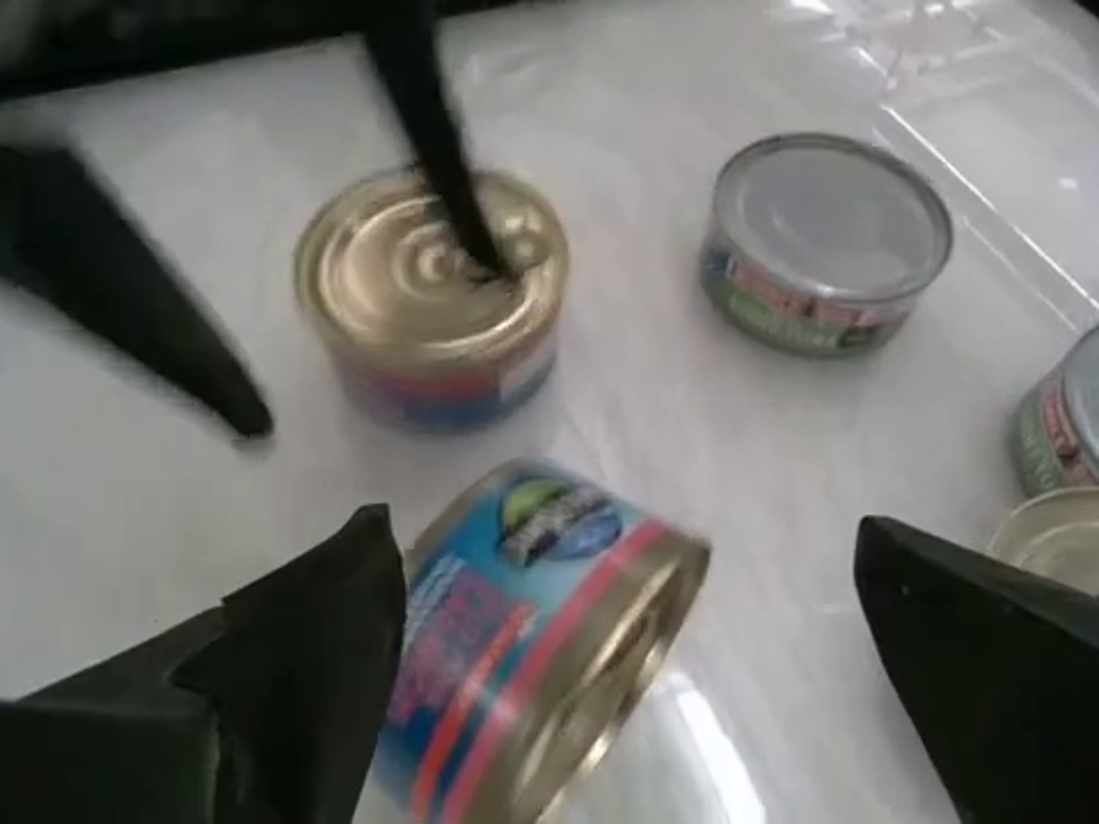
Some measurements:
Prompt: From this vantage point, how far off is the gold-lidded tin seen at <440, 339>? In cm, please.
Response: 21.6 centimeters

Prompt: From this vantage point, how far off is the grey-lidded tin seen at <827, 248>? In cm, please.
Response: 25.2 centimeters

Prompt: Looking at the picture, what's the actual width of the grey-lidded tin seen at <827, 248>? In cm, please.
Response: 7.9 centimeters

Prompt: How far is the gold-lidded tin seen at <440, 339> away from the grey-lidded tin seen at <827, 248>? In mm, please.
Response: 135 millimeters

